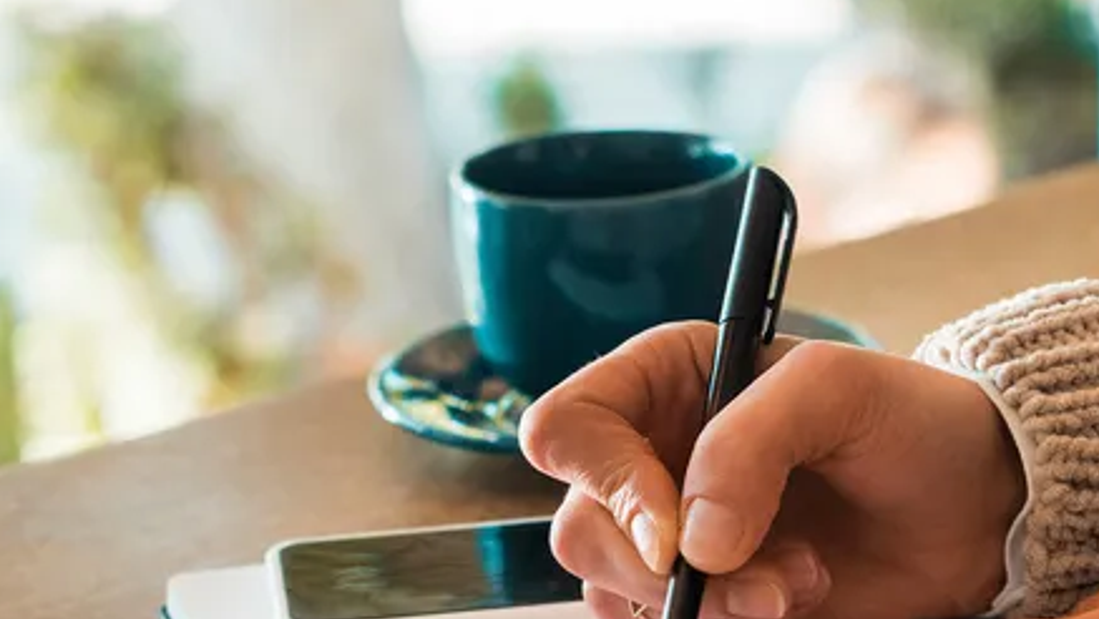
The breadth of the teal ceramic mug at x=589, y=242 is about 9 cm.
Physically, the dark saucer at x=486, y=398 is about 15 cm in length.
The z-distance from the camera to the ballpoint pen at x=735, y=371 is 93 cm.
